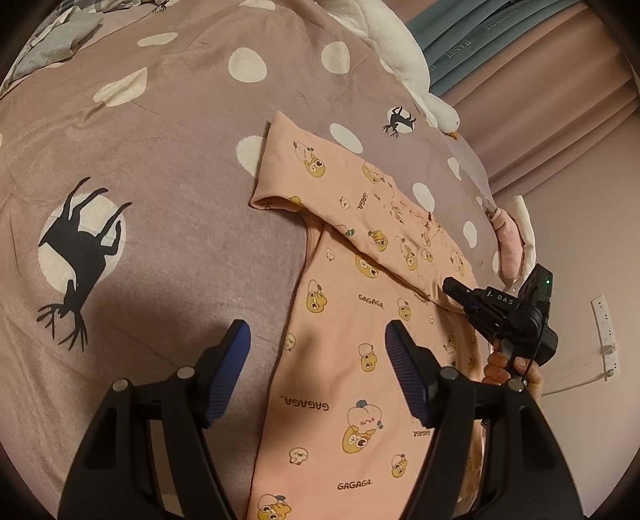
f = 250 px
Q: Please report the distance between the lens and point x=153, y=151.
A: approx. 0.151 meters
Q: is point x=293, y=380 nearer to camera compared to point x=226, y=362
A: nope
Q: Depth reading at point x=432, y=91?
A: approx. 0.920 meters
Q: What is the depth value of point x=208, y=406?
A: approx. 0.064 meters
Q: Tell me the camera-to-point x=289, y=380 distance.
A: approx. 0.145 meters
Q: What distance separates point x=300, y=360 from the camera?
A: approx. 0.156 meters
